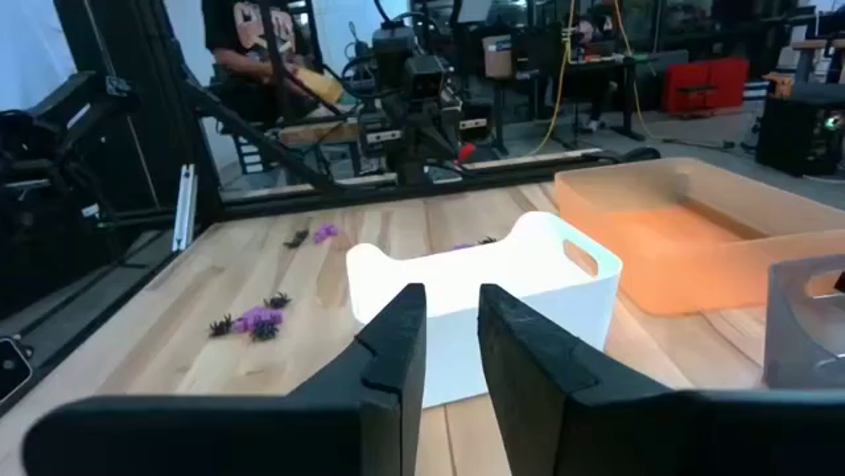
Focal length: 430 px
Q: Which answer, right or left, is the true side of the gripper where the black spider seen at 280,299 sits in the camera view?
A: left
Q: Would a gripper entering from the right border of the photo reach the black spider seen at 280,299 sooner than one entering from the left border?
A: no
